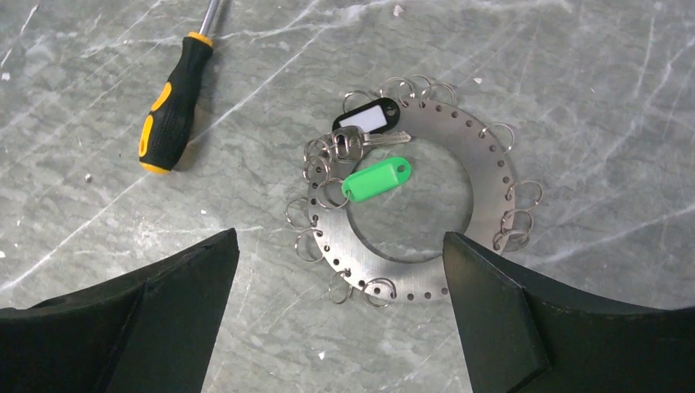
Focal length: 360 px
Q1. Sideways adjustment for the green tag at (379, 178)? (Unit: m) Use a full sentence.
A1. Measured left/right from the fingertips, the green tag at (379, 178) sits 0.023 m right.

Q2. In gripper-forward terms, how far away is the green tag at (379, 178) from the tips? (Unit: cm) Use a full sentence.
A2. The along-axis distance from the fingertips to the green tag at (379, 178) works out to 8.2 cm.

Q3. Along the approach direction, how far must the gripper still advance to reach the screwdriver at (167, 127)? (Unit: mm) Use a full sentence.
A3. For the fingertips to be even with the screwdriver at (167, 127), the arm must advance 107 mm.

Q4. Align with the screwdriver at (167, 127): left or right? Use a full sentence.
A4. Horizontally, the screwdriver at (167, 127) is offset from the gripper to the left.

